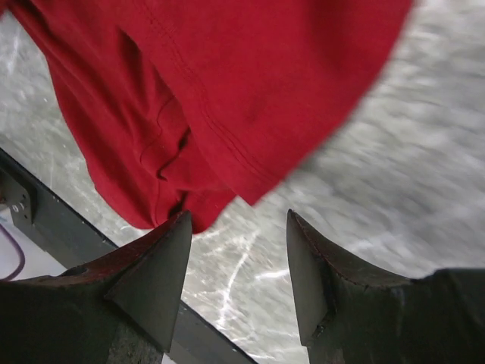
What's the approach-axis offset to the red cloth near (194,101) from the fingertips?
2.3 inches
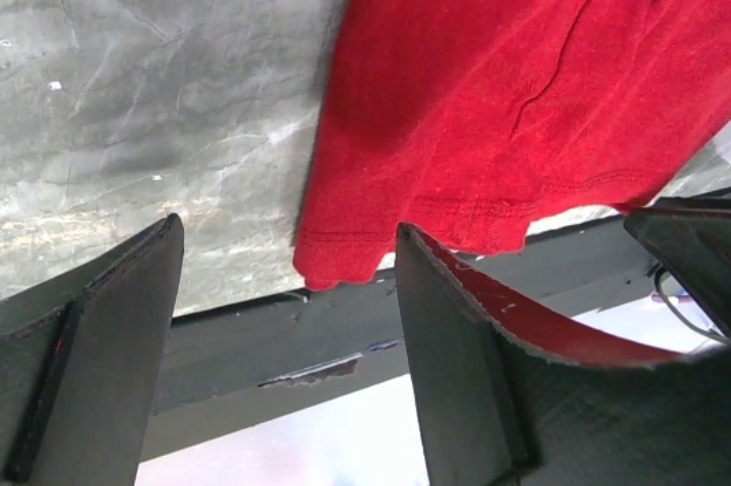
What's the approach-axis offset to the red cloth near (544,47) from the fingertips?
2.7 inches
